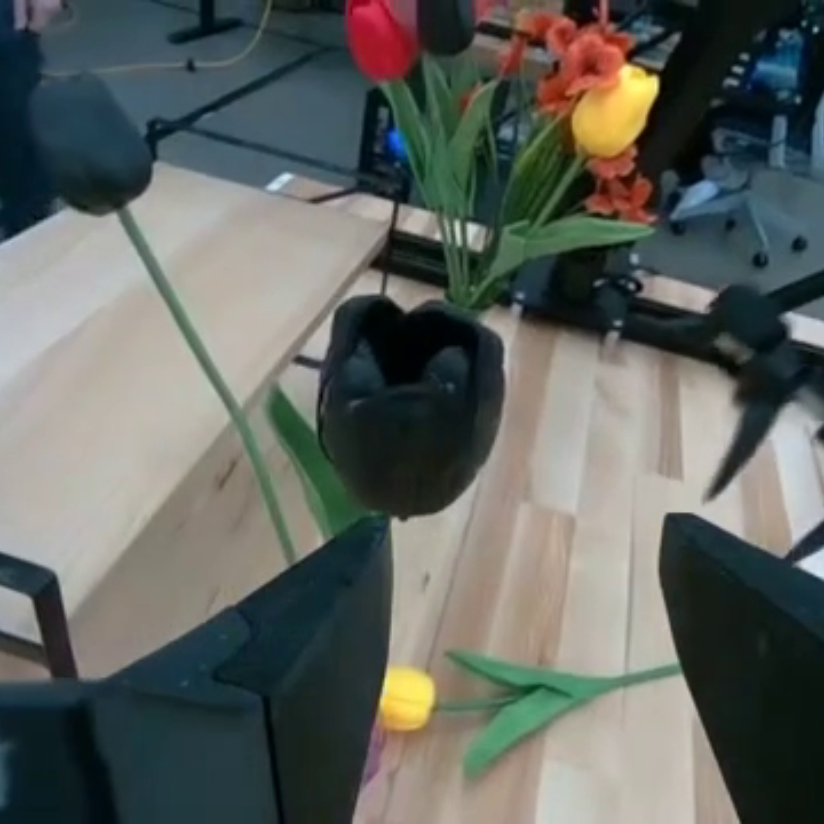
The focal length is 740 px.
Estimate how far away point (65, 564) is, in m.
0.279
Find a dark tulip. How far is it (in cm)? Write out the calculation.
Location: (88, 138)
Edge pixels: (58, 80), (121, 207)
Apparent size = √((121 − 58)² + (207 − 80)²) = 142 px
Actual size ≈ 4.9 cm
Depth = focal length × actual size ÷ apparent size = 740 × 4.9 ÷ 142 = 25.5 cm
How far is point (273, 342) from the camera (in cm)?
41.8
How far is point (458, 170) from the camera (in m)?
0.465
